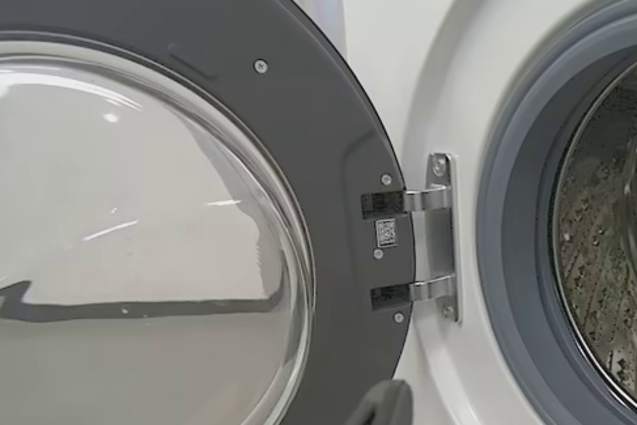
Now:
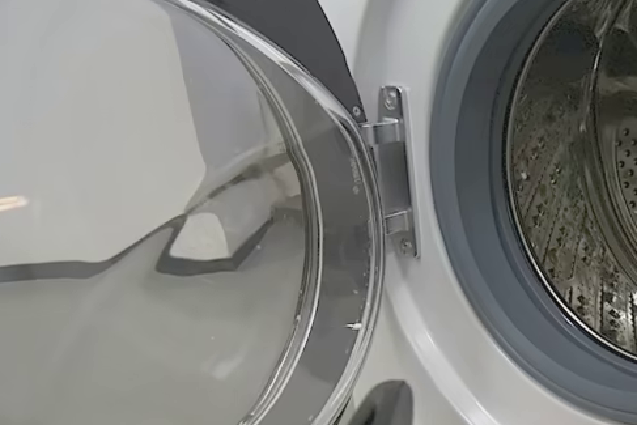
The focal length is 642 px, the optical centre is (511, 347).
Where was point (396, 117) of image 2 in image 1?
[445, 183]
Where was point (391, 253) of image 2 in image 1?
[432, 317]
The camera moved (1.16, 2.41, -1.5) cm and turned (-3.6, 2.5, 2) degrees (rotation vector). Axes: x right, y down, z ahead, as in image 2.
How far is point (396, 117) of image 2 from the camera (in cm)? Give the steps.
Match in image 1: (445, 183)
Lens distortion: small
With the camera's turn undone = (445, 183) rotated by (3.6, -2.5, -2) degrees = (409, 141)
Disparity in y = 141 − 117 = 24 px
Pixels from centre = 141 − 347 = -206 px
Depth = (focal length × move down − pixels from centre × move ahead) ÷ disparity = (642 × 2.41 − (-206) × (-1.5)) ÷ 24 = (1547.22 − 309) ÷ 24 = 1238.22 ÷ 24 = 51.6 cm
